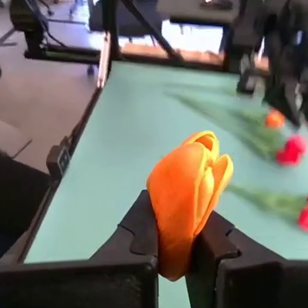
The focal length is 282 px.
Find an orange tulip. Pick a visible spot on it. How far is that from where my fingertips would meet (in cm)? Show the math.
Where the fingertips would meet: at (176, 204), depth ≈ 10.9 cm
Orange tulip: at (189, 208), depth ≈ 7.8 cm
Ahead = object depth − fingertip depth = 7.8 − 10.9 = -3.1 cm
Right of the fingertips ≈ 0.1 cm
Down from the fingertips ≈ -0.4 cm
Total distance = √(ahead² + right² + down²) = √((-3.1)² + 0.1² + (-0.4)²) = 3.1 cm
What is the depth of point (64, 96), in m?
2.161
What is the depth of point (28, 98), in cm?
211.6
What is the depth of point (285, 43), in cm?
46.4
